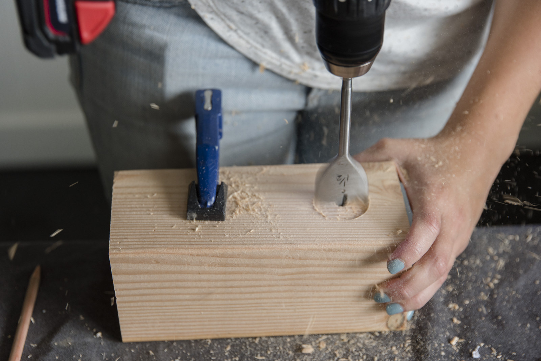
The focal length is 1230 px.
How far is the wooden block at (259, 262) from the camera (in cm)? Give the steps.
Endpoints: (108, 249), (405, 237)
Actual span ≈ 20.6 cm
Span in pixels = sqrt((405 - 108)^2 + (249 - 237)^2) = 297 px
Distance from the camera = focal length * actual span / span in pixels = 1230 * 20.6 / 297 = 85.3 cm
